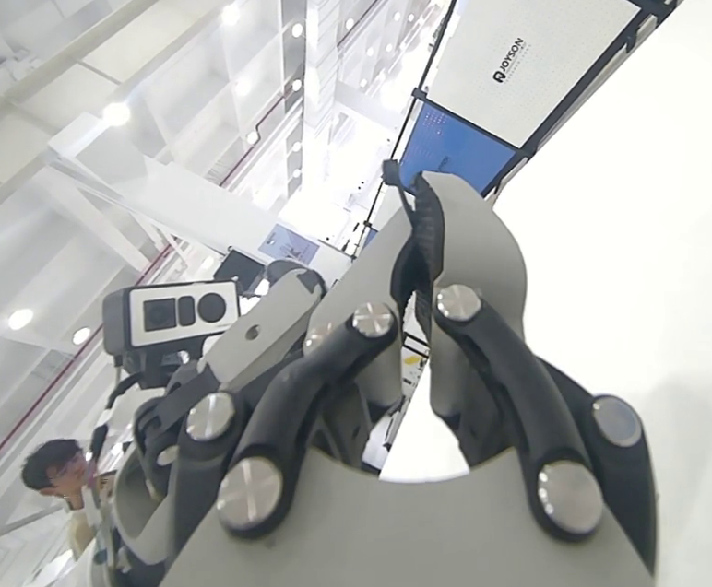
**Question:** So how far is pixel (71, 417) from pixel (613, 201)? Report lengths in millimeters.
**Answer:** Straight line: 8846 millimeters.

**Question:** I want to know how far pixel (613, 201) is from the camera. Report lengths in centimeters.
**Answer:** It's about 29.4 centimeters away.

